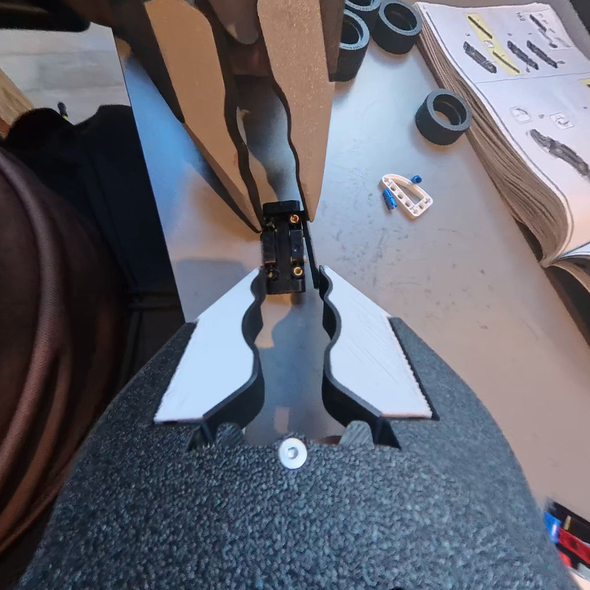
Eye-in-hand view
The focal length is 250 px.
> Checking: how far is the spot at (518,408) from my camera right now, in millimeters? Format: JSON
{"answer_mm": 167}
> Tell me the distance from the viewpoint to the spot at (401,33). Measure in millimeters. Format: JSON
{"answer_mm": 208}
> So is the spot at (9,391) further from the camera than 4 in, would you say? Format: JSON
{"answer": true}
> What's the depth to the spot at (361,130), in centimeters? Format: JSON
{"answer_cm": 19.6}
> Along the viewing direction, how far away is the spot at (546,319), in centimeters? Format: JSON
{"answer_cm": 18.8}
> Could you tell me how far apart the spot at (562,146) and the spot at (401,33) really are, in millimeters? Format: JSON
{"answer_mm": 159}
